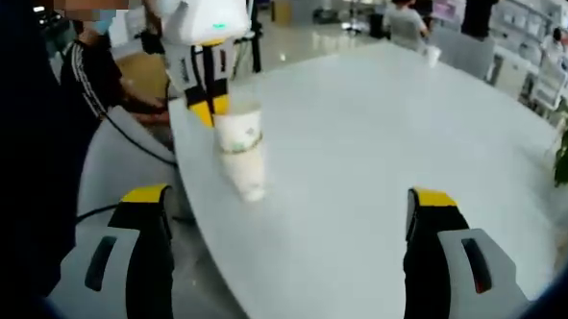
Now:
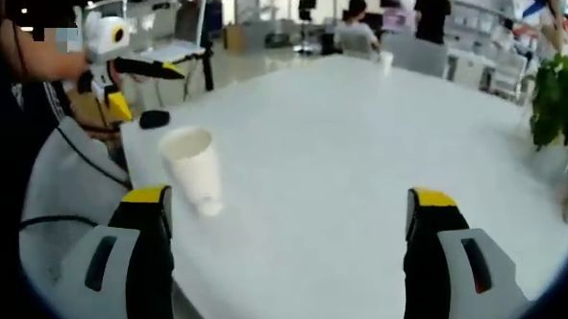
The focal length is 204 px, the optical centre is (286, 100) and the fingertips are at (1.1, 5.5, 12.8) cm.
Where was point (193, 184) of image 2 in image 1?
[240, 169]
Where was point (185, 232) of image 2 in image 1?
[229, 217]
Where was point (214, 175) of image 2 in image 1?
[260, 160]
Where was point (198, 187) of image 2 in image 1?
[244, 172]
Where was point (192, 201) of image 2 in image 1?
[238, 186]
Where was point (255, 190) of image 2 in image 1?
[295, 180]
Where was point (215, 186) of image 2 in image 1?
[260, 171]
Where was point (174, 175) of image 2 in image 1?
[222, 158]
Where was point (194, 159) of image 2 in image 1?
[243, 142]
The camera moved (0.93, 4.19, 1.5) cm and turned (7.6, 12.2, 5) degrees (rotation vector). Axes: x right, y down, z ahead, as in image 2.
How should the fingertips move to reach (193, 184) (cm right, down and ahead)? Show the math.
Same point in image 1: (240, 169)
Lens distortion: too large to triangulate
Depth by eye ≈ 20.8 cm
Right of the camera ≈ -11.0 cm
Down from the camera ≈ 10.0 cm
From the fingertips = (right, down, depth) - fingertips = (-11.0, 10.0, 20.8) - (1.1, 5.5, 12.8) = (-12.1, 4.5, 8.0) cm
Between the fingers? no
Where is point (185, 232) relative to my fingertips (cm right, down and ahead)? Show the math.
Same point in image 1: (229, 217)
Lens distortion: too large to triangulate
Depth by eye ≈ 20.9 cm
Right of the camera ≈ -13.9 cm
Down from the camera ≈ 18.0 cm
From the fingertips = (right, down, depth) - fingertips = (-13.9, 18.0, 20.9) - (1.1, 5.5, 12.8) = (-15.0, 12.5, 8.1) cm
Between the fingers? no
